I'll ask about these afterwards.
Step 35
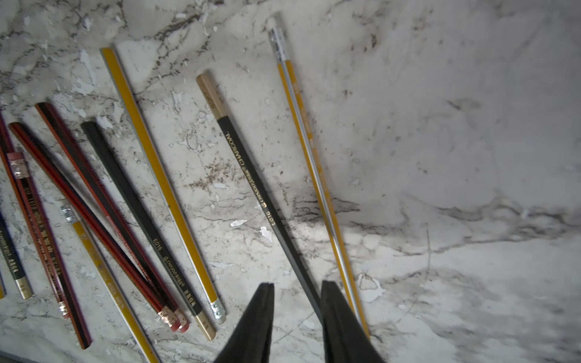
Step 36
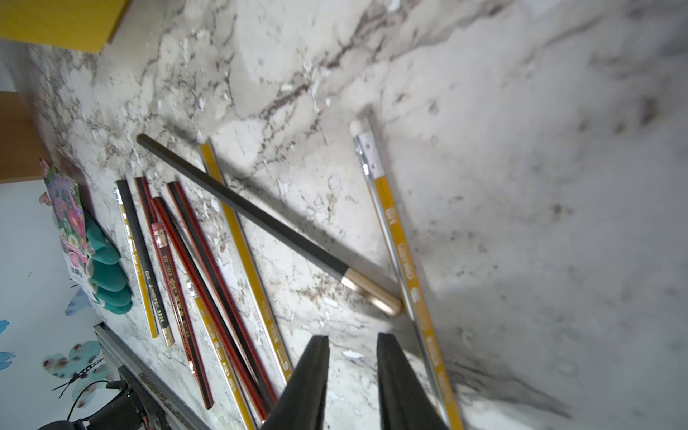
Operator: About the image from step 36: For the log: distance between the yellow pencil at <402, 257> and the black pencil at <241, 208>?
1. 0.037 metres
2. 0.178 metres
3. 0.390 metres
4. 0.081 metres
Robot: 4.
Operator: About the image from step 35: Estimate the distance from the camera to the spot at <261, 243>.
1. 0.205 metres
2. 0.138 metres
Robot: 2.
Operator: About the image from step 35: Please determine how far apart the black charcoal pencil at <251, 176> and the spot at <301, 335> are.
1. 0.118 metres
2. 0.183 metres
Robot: 1.
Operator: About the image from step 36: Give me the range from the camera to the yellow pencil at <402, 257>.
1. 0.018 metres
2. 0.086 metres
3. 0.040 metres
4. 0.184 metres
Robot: 2.
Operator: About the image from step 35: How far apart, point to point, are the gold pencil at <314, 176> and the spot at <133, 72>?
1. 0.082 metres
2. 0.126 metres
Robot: 2.
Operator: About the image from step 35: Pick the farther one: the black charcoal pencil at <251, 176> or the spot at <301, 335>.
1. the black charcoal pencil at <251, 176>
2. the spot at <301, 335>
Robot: 2.
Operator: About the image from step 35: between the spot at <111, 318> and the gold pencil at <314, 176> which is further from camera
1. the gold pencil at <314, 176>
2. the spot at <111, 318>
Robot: 2.
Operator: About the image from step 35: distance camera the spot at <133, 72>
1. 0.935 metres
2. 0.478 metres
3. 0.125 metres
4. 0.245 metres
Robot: 3.
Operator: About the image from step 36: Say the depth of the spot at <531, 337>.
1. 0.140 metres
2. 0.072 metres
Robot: 2.
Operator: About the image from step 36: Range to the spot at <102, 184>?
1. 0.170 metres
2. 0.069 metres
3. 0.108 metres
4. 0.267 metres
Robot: 4.
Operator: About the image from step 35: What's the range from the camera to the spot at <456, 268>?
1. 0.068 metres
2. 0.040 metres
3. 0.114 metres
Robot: 3.
